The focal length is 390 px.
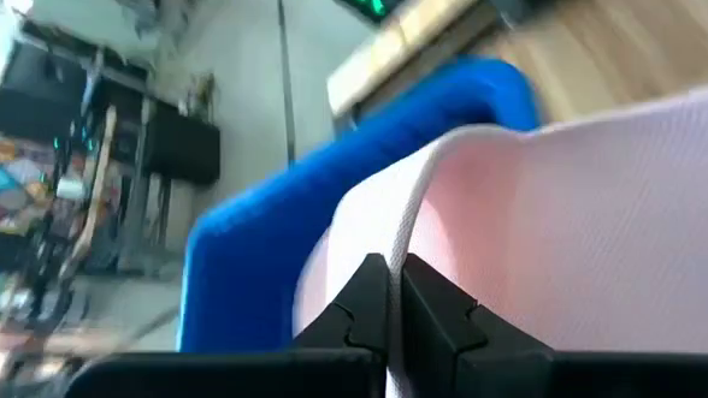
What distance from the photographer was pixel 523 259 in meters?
0.14

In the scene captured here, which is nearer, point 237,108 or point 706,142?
point 706,142

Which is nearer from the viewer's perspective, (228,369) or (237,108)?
(228,369)

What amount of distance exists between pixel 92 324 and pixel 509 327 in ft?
10.26

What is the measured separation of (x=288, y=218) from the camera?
48.0 cm

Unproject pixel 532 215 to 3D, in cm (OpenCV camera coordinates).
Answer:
(6.6, 0.6, 14.2)

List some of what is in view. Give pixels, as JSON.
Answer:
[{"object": "pink slide", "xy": [406, 232]}]

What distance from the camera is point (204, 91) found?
3556mm

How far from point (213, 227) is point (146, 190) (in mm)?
2712

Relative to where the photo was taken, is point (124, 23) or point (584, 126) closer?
point (584, 126)

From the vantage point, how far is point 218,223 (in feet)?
1.61

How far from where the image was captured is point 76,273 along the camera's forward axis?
8.572ft

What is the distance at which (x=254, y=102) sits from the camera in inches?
114.42

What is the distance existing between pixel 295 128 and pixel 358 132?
2.10 m

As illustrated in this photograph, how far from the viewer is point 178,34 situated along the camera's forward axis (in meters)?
4.29

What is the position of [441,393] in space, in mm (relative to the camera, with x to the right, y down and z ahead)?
(15, 34, 66)

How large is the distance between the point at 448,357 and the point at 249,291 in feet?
1.60

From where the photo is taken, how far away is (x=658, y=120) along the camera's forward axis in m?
0.12
